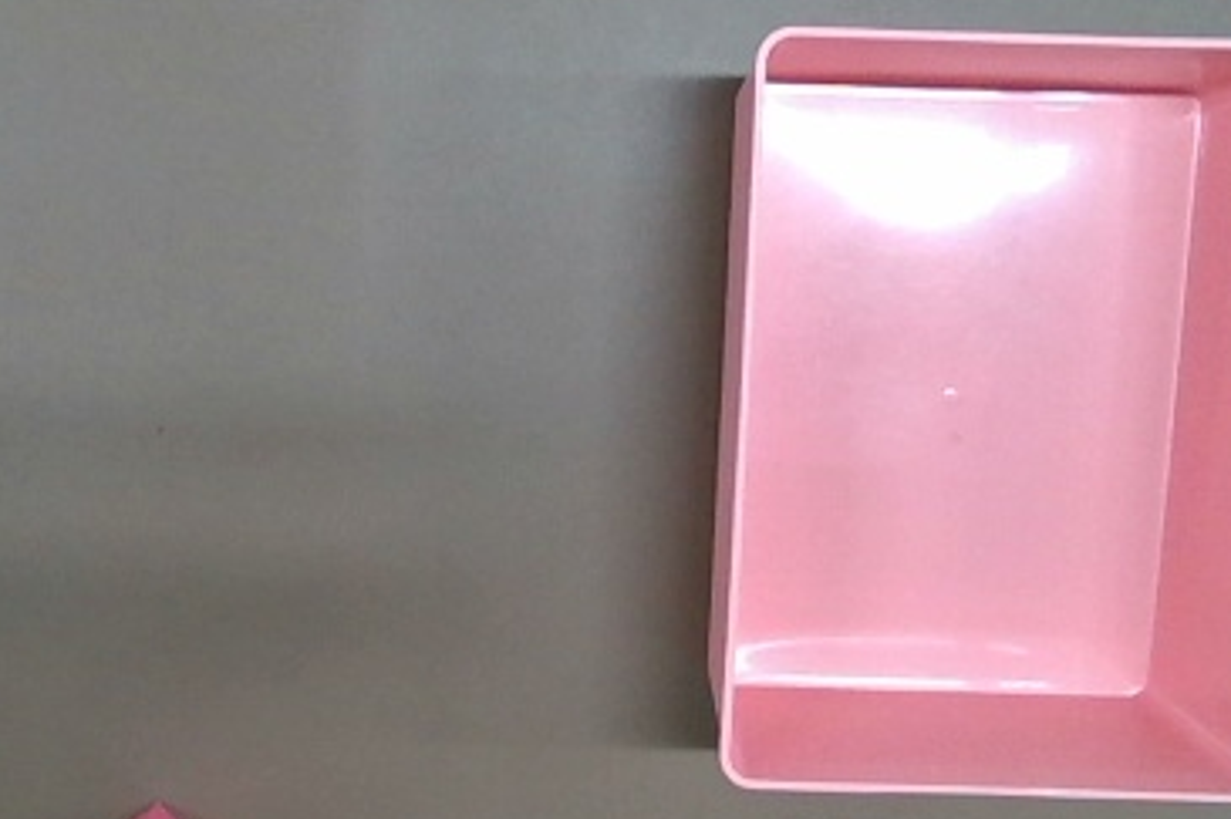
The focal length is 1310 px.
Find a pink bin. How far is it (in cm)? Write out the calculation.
Pixel: (1030, 264)
Edges: (1013, 792), (1048, 38)
Apparent size = √((1048 − 1013)² + (792 − 38)²) = 755 px
True size ≈ 32.6 cm
Depth = focal length × true size ÷ apparent size = 1310 × 32.6 ÷ 755 = 56.6 cm
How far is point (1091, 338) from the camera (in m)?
0.631
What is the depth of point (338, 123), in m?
0.630
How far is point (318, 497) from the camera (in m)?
0.654
